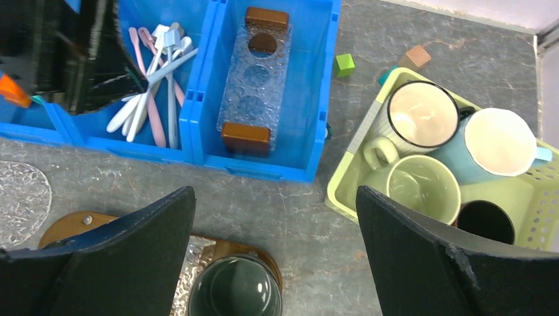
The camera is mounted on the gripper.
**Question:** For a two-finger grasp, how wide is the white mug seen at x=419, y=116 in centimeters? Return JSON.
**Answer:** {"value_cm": 8.7}

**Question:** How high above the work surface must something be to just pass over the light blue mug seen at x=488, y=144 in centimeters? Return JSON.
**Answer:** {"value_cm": 11.5}

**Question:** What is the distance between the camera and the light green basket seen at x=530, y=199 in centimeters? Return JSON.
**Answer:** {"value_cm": 42.0}

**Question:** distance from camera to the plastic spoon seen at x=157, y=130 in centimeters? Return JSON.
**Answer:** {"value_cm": 40.2}

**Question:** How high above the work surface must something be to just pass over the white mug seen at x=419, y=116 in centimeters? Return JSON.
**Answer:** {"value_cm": 9.9}

